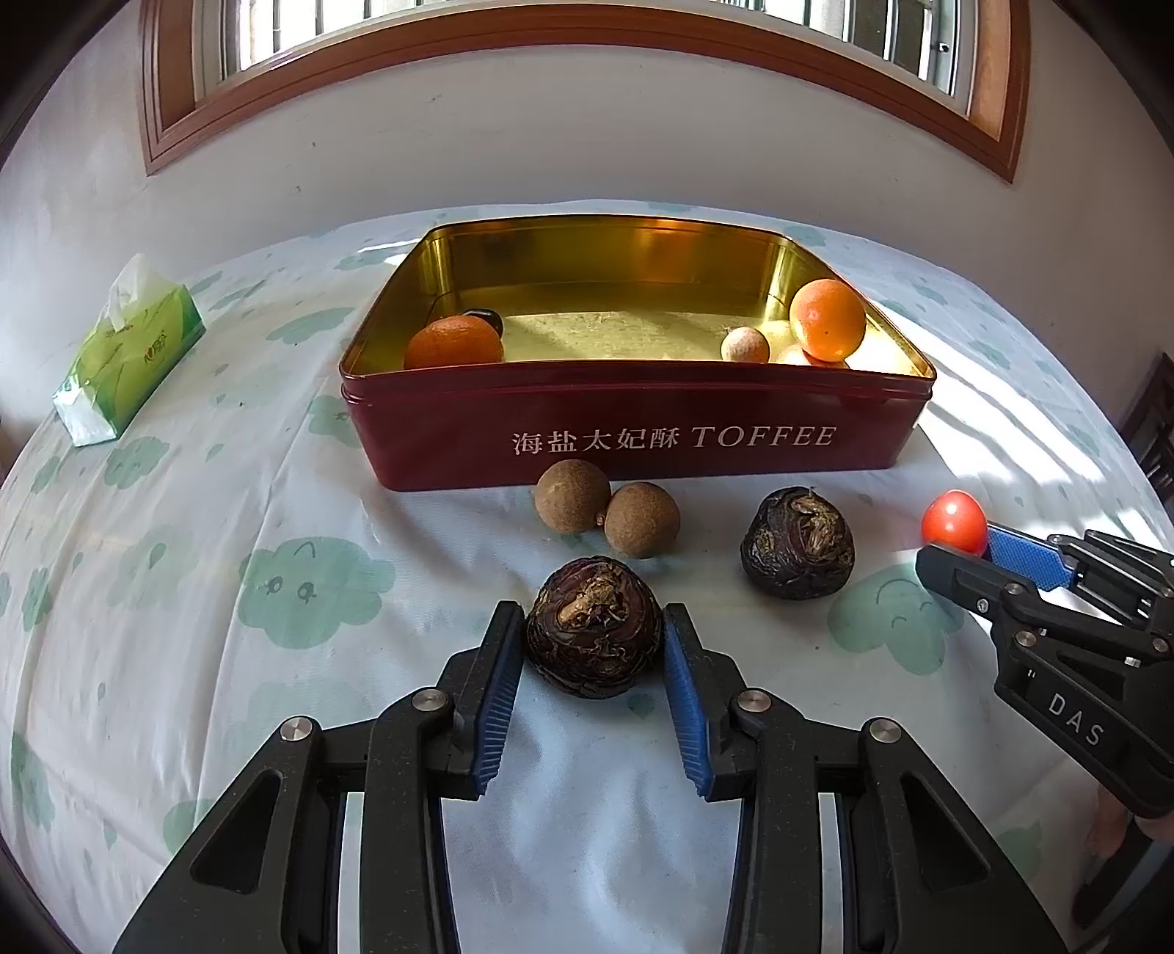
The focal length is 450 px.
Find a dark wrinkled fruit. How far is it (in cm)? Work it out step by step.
Location: (593, 624)
Opposite edges: (544, 677), (641, 580)
Size in the image = √((641 − 544)² + (677 − 580)²) = 137 px
Real size ≈ 3.5 cm
Depth = focal length × real size ÷ size in the image = 450 × 3.5 ÷ 137 = 11.5 cm
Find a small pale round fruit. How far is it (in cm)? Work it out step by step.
Location: (572, 494)
Opposite edges: (533, 496), (610, 496)
Size in the image = 610 − 533 = 77 px
Real size ≈ 2.4 cm
Depth = focal length × real size ÷ size in the image = 450 × 2.4 ÷ 77 = 14.0 cm
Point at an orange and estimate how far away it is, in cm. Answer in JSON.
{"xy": [825, 310], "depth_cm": 15.2}
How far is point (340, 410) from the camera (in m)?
0.190
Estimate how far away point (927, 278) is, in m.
0.408
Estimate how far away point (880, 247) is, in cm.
43.5
